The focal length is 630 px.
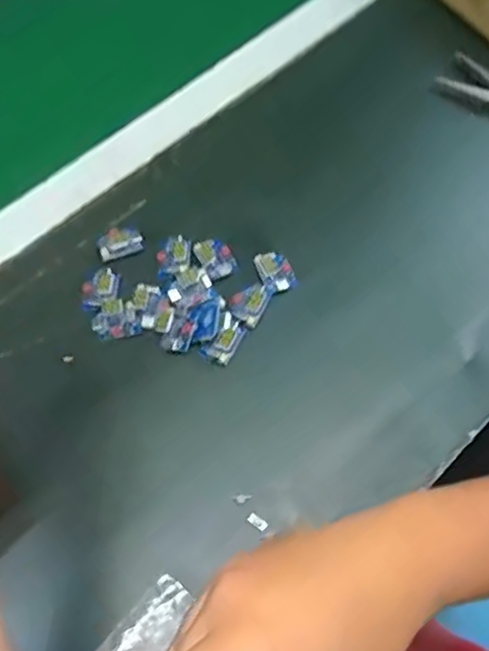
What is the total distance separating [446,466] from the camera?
37.5cm

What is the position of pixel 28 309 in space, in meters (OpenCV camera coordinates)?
(-0.145, -0.009, 0.443)

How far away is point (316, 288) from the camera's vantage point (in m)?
0.458

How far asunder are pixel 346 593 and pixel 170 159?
34.1cm

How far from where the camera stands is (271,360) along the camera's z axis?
1.505 ft

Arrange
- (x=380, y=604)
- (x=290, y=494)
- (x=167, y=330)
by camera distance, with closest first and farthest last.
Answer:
1. (x=380, y=604)
2. (x=290, y=494)
3. (x=167, y=330)

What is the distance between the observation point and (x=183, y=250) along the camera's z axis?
44.0 cm

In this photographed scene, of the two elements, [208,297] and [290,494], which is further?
[208,297]

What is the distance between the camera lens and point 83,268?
1.474 feet

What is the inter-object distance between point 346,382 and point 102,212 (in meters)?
0.211

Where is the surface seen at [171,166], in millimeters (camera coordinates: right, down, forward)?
(-53, -117, 486)

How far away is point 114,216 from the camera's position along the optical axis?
0.464m

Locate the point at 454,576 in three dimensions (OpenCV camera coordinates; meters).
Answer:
(0.098, 0.117, 0.275)

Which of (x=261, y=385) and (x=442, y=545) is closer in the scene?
(x=442, y=545)

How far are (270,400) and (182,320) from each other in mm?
91

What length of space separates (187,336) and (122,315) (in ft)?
0.149

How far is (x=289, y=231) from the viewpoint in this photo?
18.62 inches

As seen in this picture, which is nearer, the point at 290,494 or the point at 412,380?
the point at 290,494

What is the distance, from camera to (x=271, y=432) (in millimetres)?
456

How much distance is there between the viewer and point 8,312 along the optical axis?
17.31 inches

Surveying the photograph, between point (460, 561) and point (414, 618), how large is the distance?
0.038 meters

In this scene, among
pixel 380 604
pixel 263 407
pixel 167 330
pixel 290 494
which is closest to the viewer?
pixel 380 604
